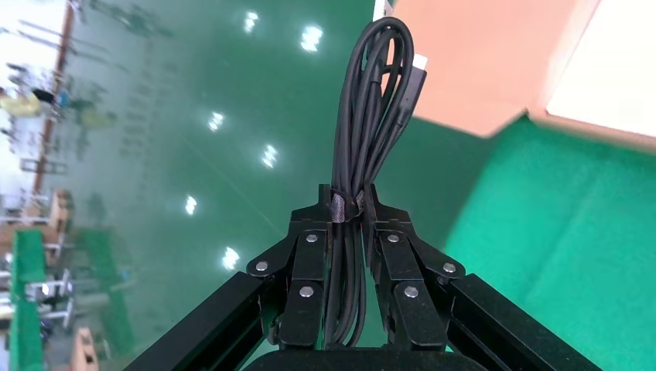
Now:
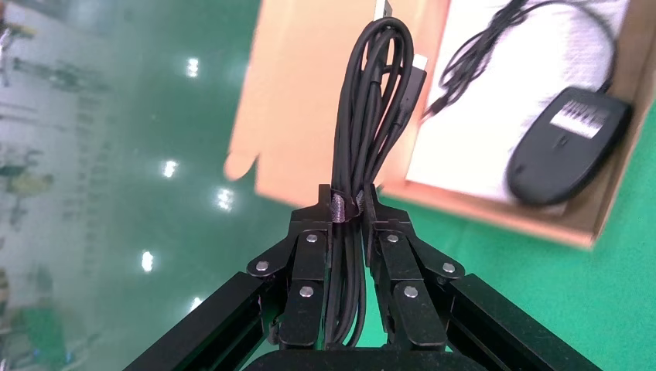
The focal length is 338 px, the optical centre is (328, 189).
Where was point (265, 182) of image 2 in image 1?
hidden
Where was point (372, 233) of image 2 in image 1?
on the gripper
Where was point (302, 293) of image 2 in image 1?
on the gripper
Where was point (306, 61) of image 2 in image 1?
out of view
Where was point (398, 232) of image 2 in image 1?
on the gripper
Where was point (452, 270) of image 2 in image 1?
on the gripper
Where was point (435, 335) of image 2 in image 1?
on the gripper
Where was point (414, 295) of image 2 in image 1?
on the gripper
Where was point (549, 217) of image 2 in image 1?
out of view
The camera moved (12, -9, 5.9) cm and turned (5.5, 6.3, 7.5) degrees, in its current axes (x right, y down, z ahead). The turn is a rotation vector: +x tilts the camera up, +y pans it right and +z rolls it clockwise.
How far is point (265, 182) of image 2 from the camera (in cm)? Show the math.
Match in image 1: hidden, so can't triangulate
Estimated depth ≈ 41.6 cm
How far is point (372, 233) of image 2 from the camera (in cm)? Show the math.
Match in image 1: it moves with the camera, so can't triangulate
Estimated depth ≈ 13.2 cm
